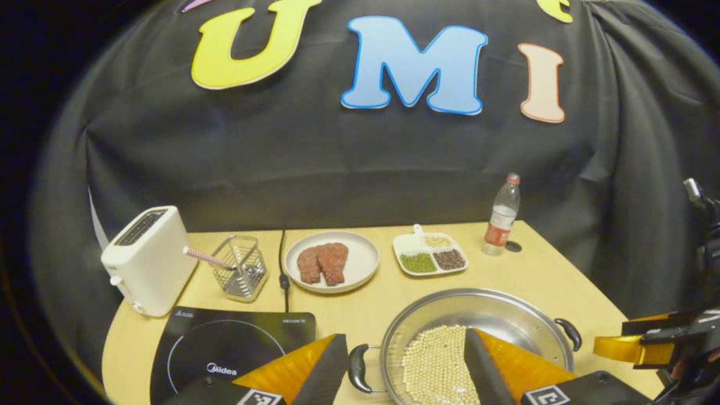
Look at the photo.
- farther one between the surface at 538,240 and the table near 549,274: the surface at 538,240
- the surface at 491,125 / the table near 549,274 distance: 49 centimeters
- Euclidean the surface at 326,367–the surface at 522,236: 76 centimeters
